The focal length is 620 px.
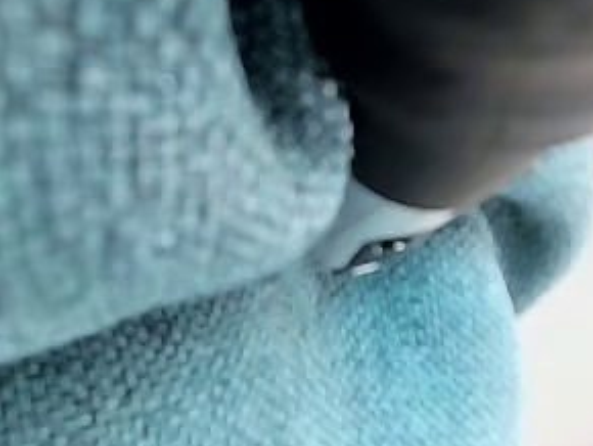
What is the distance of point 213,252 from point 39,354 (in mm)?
25

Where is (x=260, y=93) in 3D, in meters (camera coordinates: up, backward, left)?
(0.015, -0.068, 0.004)

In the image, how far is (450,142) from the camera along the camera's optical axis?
2.85 inches

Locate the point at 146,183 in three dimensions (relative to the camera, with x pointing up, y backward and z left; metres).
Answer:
(0.004, -0.059, 0.015)

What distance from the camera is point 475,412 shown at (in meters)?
0.110

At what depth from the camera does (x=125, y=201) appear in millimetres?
59

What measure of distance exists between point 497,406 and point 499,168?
0.054 metres

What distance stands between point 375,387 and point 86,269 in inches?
2.08

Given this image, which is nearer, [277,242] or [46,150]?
[46,150]

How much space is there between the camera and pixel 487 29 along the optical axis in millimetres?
61

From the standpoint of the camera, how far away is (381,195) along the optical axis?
0.080 metres

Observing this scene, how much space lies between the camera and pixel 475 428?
11.0cm

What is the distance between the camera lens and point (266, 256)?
74 mm

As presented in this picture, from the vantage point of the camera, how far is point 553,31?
6.4 cm

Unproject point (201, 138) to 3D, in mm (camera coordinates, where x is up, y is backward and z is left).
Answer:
(8, -60, 9)

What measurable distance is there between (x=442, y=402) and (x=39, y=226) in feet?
0.245

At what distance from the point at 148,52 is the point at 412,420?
7.3cm

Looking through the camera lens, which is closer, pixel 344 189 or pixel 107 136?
pixel 107 136

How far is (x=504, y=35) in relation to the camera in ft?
0.204

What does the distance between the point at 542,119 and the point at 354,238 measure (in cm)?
2.8
